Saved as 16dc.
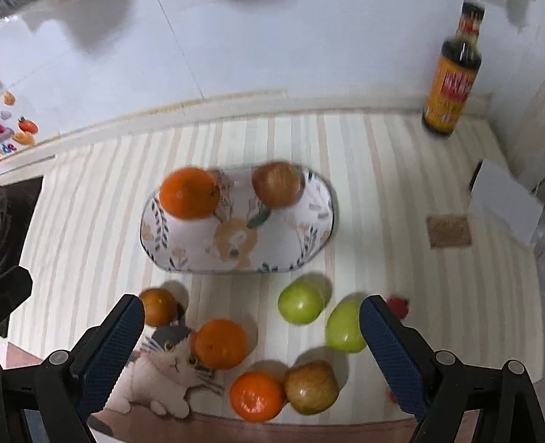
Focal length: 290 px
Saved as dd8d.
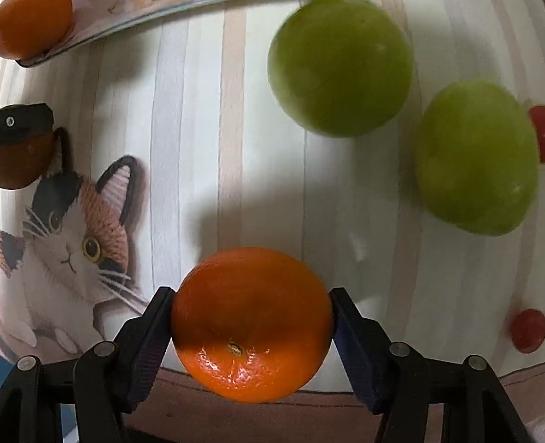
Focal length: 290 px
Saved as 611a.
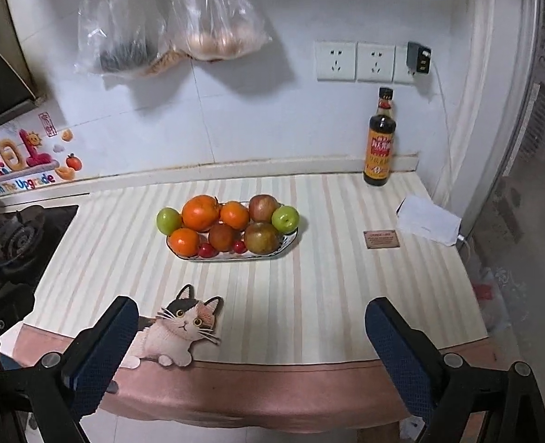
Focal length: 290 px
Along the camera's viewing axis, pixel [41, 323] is 44.6 centimetres out.
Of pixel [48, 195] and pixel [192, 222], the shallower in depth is pixel [192, 222].
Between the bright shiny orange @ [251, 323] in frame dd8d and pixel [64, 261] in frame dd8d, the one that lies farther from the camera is pixel [64, 261] in frame dd8d.
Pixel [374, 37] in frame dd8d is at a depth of 6.5 centimetres.
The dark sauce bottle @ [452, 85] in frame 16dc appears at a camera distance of 31.5 centimetres.
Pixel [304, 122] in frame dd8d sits 9.6 centimetres from the camera.
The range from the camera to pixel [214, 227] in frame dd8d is 13.3 centimetres.
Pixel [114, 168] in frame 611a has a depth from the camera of 71.7 centimetres.
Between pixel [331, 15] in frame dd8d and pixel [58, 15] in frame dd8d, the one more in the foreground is pixel [331, 15] in frame dd8d.
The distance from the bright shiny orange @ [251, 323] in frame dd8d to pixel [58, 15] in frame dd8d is 19.6 centimetres.
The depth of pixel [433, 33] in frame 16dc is 30.2 centimetres.
